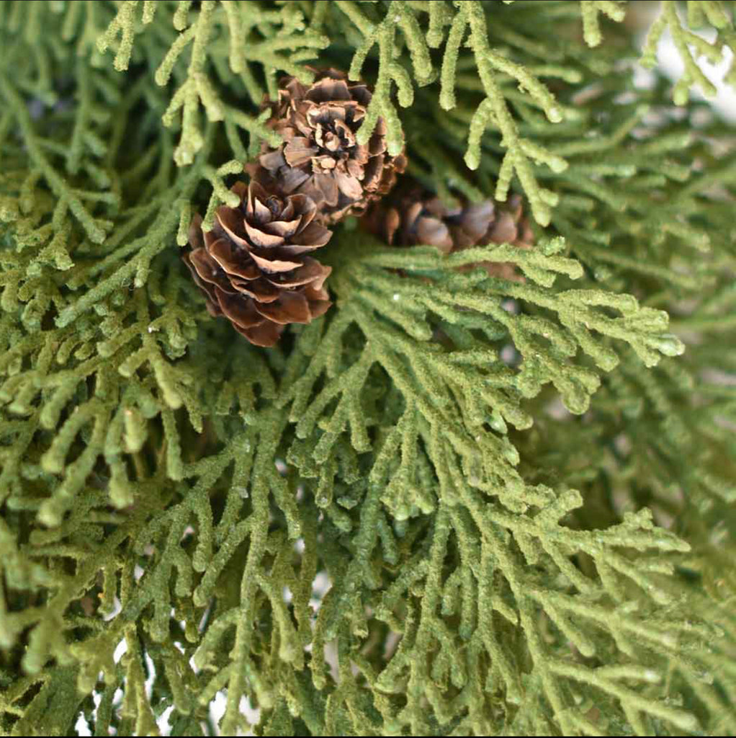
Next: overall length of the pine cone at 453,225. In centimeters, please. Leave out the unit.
3
